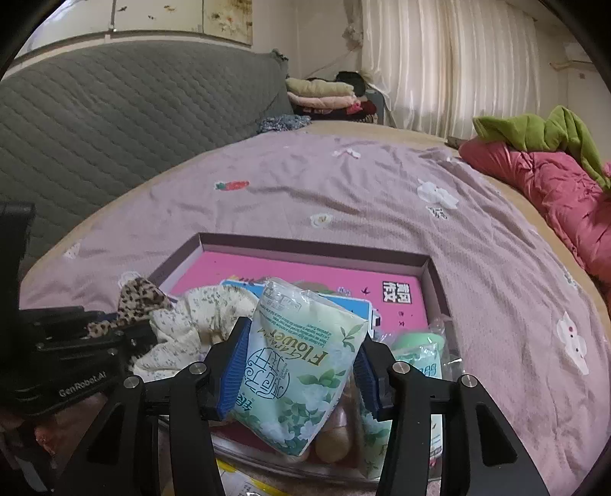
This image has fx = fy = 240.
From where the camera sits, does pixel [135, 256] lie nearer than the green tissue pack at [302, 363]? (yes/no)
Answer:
no
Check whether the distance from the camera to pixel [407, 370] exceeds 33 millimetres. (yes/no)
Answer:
yes
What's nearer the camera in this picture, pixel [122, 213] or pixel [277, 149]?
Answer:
pixel [122, 213]
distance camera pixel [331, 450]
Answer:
103 millimetres
